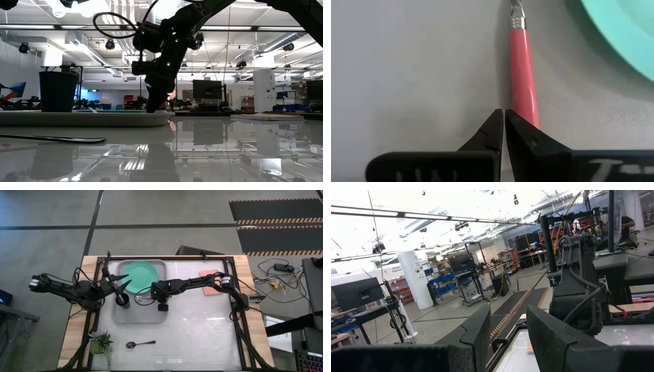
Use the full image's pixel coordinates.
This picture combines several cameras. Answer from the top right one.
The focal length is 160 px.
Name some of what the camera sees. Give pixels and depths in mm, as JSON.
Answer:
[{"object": "fork", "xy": [522, 71], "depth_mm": 113}]

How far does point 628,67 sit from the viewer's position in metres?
0.138

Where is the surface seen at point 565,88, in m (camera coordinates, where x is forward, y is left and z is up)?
(0.132, -0.060, 0.002)

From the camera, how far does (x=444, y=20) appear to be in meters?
0.125

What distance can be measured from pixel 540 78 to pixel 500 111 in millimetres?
50

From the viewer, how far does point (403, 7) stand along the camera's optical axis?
0.401ft

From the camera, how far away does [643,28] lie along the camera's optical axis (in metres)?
0.136

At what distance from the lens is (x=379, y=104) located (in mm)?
118

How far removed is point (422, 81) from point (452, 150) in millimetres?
56

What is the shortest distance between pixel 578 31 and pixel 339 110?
191mm

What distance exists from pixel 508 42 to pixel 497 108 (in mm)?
52

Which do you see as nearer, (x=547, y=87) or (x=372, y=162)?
(x=372, y=162)

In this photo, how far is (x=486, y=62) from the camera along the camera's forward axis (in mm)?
127

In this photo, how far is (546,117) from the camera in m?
0.129

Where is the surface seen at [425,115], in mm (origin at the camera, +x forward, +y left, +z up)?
(121, 48, -18)

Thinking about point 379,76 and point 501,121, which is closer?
point 501,121

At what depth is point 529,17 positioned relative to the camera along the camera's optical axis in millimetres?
131
